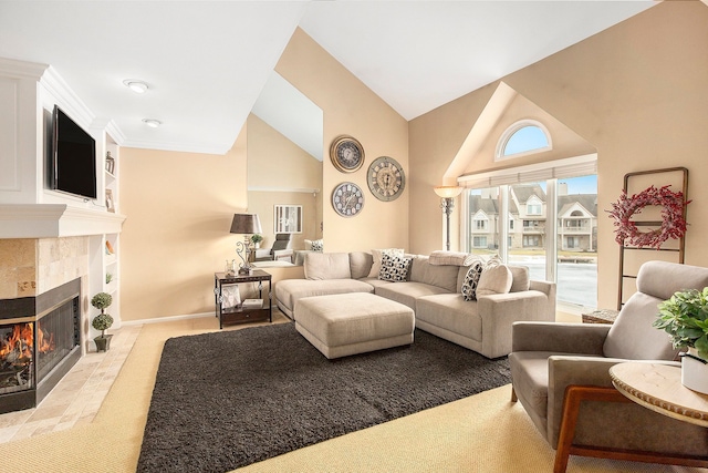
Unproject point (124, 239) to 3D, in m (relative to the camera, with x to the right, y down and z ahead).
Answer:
(-2.81, 0.04, 4.41)

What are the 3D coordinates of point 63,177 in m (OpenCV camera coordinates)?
(-2.10, -0.42, 2.61)

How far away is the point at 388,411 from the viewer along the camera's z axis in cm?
229

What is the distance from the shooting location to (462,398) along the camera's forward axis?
2.49 meters

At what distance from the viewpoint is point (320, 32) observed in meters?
4.99

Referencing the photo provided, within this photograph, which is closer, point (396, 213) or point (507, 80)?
point (507, 80)

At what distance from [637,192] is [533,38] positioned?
1.85 metres

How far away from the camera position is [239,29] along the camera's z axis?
205 centimetres

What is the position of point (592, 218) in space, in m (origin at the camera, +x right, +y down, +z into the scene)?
(2.51, -0.19, 3.79)

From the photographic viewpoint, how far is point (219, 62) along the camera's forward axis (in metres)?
2.41

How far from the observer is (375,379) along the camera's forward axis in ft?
9.02

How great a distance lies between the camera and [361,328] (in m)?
3.15

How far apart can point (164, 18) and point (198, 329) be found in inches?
130

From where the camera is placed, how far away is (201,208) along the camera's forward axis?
15.6 ft

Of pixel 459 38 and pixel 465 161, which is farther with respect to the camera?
pixel 465 161

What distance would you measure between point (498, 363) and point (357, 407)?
1393mm

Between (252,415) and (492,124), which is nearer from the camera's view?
(252,415)

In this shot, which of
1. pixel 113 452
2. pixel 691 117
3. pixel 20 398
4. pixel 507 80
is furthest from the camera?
pixel 507 80

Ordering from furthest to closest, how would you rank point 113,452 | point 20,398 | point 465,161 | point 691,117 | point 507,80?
point 465,161 → point 507,80 → point 691,117 → point 20,398 → point 113,452

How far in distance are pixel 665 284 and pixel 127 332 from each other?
4866 mm

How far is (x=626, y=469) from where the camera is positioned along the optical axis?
180 centimetres

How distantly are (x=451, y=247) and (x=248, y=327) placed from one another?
9.95 feet

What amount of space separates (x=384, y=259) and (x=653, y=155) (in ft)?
9.94
